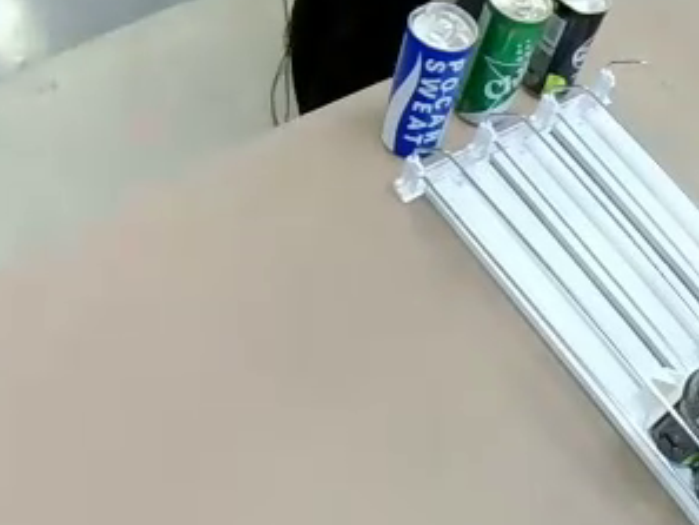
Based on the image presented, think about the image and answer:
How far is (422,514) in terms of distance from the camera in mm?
559

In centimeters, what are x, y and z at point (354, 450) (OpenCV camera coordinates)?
(0.2, 12.9, 57.8)

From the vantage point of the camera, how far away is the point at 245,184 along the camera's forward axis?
26.80 inches

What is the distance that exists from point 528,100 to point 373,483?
39.0 centimetres

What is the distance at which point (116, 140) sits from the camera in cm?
179.5

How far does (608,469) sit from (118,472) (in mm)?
350

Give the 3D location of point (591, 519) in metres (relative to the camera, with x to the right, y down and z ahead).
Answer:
(0.171, 0.182, 0.571)

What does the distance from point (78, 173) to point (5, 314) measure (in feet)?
3.951

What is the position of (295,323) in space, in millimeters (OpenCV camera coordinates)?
(-40, 44, 623)

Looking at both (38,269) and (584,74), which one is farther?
(584,74)

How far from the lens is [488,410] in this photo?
23.81 inches

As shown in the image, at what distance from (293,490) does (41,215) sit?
50.91 inches

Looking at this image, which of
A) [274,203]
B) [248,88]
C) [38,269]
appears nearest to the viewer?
[38,269]

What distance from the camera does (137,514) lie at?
0.538 m

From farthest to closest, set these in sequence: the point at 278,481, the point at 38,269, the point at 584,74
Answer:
the point at 584,74, the point at 38,269, the point at 278,481

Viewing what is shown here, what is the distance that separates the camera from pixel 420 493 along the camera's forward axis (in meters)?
0.567

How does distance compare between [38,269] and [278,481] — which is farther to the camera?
[38,269]

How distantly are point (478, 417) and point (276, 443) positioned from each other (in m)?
0.147

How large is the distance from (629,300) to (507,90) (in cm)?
20.3

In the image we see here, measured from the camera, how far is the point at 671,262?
2.268 ft

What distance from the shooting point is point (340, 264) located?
25.69 inches

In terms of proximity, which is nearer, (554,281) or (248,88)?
(554,281)

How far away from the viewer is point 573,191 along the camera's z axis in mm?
714
